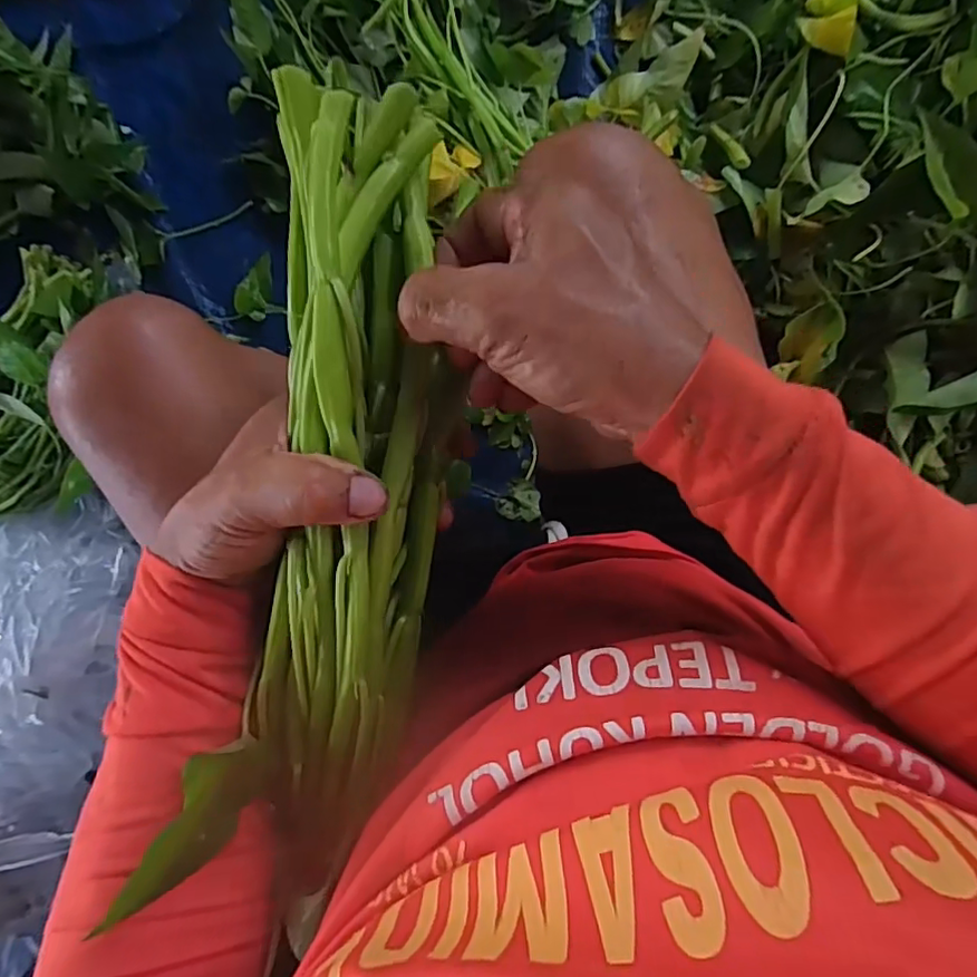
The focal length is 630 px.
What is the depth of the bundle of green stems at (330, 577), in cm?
29.1
